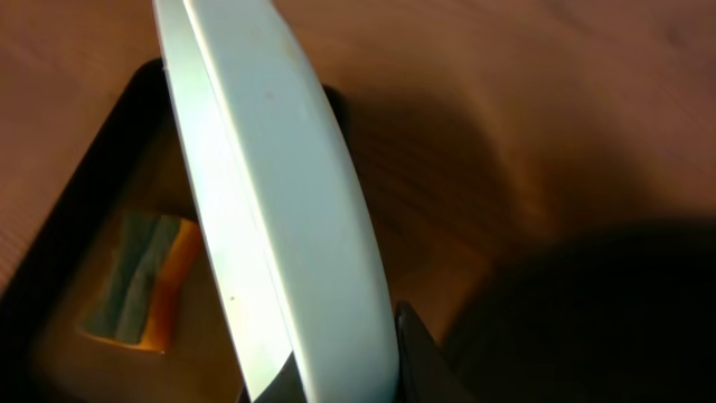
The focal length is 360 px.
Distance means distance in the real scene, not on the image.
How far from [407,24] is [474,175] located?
16.0 cm

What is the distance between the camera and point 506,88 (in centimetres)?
29.4

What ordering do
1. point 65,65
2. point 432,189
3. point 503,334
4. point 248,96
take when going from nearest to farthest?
point 248,96 < point 503,334 < point 432,189 < point 65,65

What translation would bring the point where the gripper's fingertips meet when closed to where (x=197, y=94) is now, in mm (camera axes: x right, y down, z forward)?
(-69, -81, 64)

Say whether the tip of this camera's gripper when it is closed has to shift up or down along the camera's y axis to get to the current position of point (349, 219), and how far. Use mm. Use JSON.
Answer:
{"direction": "up", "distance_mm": 31}

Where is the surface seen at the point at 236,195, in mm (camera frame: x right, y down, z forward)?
(-55, -2, 169)

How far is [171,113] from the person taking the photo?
0.319 m

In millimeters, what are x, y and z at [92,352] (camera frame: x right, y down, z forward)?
(-185, 107, 253)

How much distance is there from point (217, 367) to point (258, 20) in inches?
9.28

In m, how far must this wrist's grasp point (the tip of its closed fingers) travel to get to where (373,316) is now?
0.038

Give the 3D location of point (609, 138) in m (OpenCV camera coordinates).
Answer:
(0.190, -0.046, 0.268)

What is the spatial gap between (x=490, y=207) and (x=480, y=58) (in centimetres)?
13.5

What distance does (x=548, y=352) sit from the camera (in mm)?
220

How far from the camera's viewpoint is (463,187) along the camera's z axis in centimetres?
26.8

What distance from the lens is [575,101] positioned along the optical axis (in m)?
0.283

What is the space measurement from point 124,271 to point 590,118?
1.160 ft

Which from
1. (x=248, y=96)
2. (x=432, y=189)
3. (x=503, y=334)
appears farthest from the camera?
(x=432, y=189)

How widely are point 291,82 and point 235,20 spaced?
1.6cm

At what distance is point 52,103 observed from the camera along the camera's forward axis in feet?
1.142

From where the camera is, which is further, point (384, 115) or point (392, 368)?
point (384, 115)

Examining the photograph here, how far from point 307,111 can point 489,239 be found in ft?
0.711

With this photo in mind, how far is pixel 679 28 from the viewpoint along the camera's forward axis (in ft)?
0.966

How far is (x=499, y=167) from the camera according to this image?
10.65 inches

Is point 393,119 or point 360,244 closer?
point 360,244

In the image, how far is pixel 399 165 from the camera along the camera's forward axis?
11.05 inches

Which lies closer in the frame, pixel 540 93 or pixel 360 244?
pixel 360 244

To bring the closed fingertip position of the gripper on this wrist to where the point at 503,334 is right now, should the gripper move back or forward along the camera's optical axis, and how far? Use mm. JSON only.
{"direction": "forward", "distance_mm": 128}
